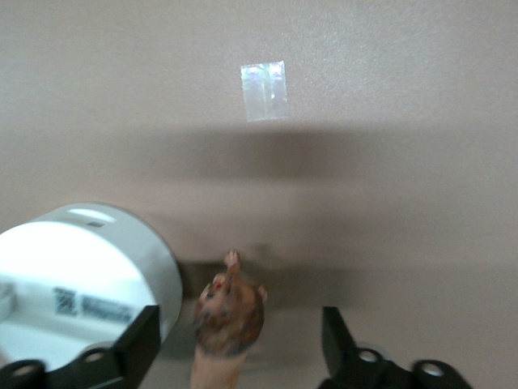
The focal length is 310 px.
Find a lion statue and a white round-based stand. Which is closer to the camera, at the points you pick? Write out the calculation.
Lion statue: pixel (230, 325), depth ≈ 14.4 cm
White round-based stand: pixel (85, 279), depth ≈ 18.7 cm
Compare the depths: 14.4 < 18.7
Closer: lion statue
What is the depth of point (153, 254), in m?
0.19
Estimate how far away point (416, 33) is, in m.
0.16
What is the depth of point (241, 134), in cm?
18.6
